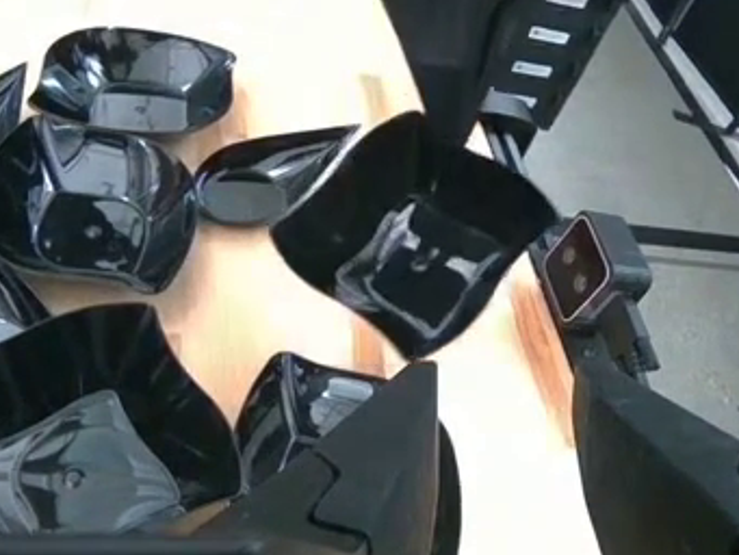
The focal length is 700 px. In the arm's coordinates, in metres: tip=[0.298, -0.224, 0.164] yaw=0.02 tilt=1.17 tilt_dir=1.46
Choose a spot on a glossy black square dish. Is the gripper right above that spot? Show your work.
Glossy black square dish: at (55, 432)
Going straight down, the gripper lands: below the image
Offset right in the image: about -0.107 m
Offset up in the image: about 0.075 m
Image right, in the arm's axes = (cos(yaw), sin(yaw)) = (cos(0.02), sin(0.02)) = (1.000, 0.020)
Image up, in the arm's axes = (-sin(yaw), cos(yaw)) = (-0.020, 1.000)
Move = offset right * image right + offset up * image up = -0.107 * (1.000, 0.020) + 0.075 * (-0.020, 1.000) = (-0.108, 0.073) m
New position = tip + move = (0.298, -0.224) + (-0.108, 0.073) = (0.190, -0.151) m
Length of the move = sqrt((-0.108)^2 + 0.073^2) = 0.130 m
Lined up (within 0.02 m)? 0.130 >= 0.02, so no
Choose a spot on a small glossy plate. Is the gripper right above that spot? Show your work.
Small glossy plate: at (131, 81)
Going straight down, the gripper lands: below the image
Offset right in the image: about -0.138 m
Offset up in the image: about 0.260 m
Image right, in the arm's axes = (cos(yaw), sin(yaw)) = (cos(0.02), sin(0.02)) = (1.000, 0.020)
Image up, in the arm's axes = (-sin(yaw), cos(yaw)) = (-0.020, 1.000)
Move = offset right * image right + offset up * image up = -0.138 * (1.000, 0.020) + 0.260 * (-0.020, 1.000) = (-0.143, 0.257) m
New position = tip + move = (0.298, -0.224) + (-0.143, 0.257) = (0.155, 0.033) m
Length of the move = sqrt((-0.143)^2 + 0.257^2) = 0.294 m
Lined up (within 0.02 m)? 0.294 >= 0.02, so no
